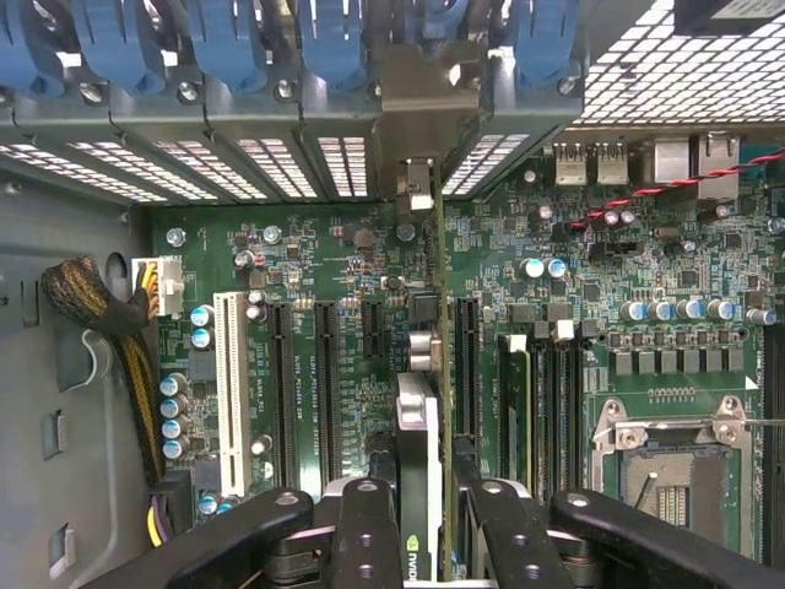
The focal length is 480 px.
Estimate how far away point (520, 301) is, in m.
0.216
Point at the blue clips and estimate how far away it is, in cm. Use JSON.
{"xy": [333, 37], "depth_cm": 9.0}
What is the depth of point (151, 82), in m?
0.097
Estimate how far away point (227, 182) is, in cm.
16.5
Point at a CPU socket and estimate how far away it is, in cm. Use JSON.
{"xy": [669, 454], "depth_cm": 21.8}
